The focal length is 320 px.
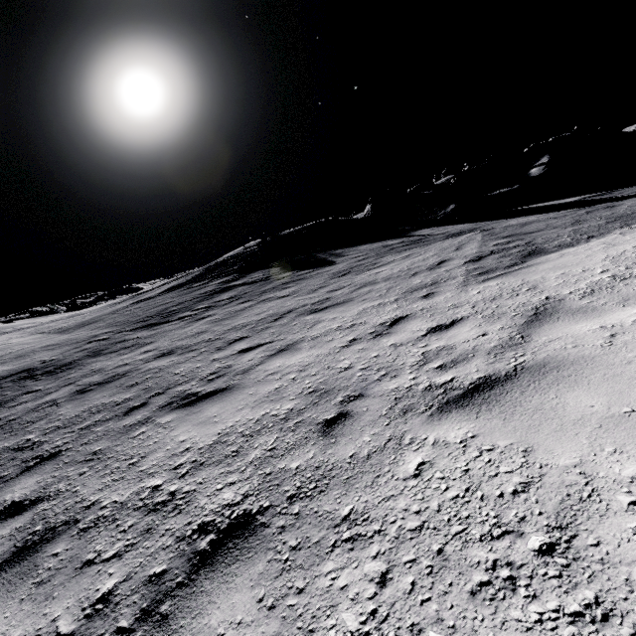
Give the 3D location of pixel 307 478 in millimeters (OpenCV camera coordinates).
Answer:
(-85, 1307, 2590)

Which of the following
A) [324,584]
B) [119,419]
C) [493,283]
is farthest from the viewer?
[493,283]

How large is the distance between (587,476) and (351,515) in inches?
53.7

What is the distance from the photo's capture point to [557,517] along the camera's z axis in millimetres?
1545

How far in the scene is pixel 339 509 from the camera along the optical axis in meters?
2.21

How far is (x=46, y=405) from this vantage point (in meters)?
7.00

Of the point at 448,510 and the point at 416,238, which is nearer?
the point at 448,510

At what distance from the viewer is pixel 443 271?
7742mm

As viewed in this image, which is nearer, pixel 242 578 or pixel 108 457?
pixel 242 578

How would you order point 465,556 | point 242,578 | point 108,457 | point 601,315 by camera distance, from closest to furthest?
1. point 465,556
2. point 242,578
3. point 601,315
4. point 108,457

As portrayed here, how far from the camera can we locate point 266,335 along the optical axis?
757 cm

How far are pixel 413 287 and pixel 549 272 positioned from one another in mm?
2711

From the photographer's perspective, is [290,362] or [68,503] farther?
[290,362]

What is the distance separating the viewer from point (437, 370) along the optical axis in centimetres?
344

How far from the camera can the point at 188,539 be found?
240 centimetres

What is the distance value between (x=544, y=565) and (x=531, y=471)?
0.54m

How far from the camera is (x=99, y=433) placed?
4.98 m

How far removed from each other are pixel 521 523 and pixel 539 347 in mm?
1960

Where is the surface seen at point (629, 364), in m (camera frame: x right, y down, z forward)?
(2.19, 0.33, 2.24)

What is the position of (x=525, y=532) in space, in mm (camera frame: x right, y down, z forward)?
(1010, 1044, 1550)

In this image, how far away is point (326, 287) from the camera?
10844 millimetres

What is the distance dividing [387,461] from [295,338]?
14.3 ft

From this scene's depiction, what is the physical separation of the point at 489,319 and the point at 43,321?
4310 centimetres
